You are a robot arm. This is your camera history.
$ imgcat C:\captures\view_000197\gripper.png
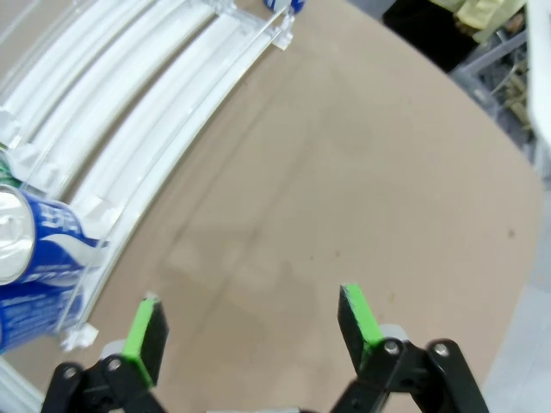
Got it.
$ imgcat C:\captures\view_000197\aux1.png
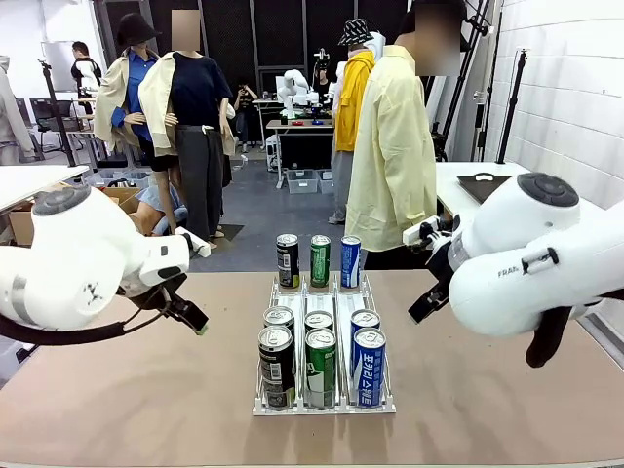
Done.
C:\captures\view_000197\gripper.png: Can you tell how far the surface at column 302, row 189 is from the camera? 0.291 m
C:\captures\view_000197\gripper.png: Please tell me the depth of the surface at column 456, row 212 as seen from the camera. 0.289 m
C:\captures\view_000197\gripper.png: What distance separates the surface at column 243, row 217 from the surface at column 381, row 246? 0.134 m
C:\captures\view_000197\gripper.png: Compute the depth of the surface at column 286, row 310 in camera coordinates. 0.275 m
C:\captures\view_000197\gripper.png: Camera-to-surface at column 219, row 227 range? 0.285 m
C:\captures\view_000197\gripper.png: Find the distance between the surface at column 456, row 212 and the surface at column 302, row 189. 0.166 m
